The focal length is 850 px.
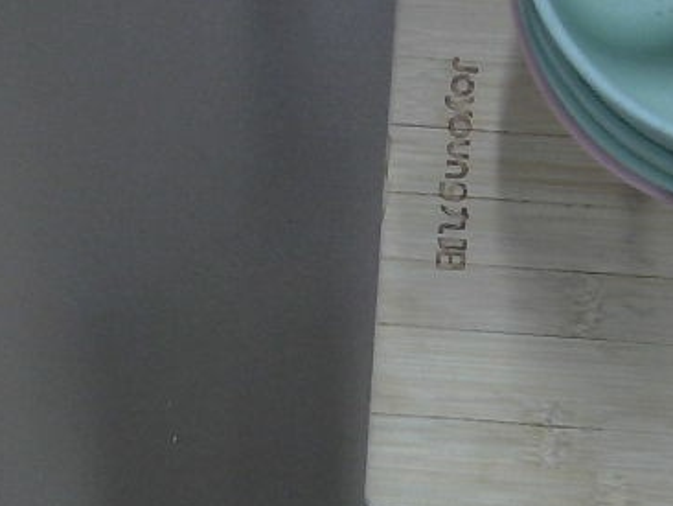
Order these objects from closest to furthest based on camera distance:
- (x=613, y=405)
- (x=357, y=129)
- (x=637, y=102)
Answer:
(x=637, y=102) < (x=613, y=405) < (x=357, y=129)

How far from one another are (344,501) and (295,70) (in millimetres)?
153

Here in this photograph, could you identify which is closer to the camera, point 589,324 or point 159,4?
point 589,324

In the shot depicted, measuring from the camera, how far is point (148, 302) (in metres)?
0.311

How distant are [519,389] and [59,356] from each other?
6.44 inches

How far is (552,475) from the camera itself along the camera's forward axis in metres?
0.280

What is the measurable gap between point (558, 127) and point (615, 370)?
0.084 metres

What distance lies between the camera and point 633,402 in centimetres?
27.6

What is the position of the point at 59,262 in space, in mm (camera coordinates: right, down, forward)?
(-97, 4, 315)

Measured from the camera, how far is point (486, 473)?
283 millimetres

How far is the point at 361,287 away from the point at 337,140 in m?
0.052

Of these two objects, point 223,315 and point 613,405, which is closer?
point 613,405

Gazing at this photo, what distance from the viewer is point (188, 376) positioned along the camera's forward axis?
30.9 centimetres

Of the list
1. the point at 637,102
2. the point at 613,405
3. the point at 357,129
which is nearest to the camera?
the point at 637,102

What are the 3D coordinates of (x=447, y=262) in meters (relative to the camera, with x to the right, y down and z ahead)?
(0.037, 0.003, 0.283)

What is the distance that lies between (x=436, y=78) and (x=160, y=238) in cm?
11.2

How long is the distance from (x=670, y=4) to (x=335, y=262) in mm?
138

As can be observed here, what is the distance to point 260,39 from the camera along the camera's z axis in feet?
0.999

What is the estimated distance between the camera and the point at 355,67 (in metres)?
0.300

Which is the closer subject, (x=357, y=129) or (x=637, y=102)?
(x=637, y=102)

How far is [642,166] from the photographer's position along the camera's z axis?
0.198 metres

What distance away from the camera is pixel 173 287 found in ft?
1.015

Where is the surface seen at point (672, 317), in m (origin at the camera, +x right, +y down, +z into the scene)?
(0.112, 0.021, 0.274)
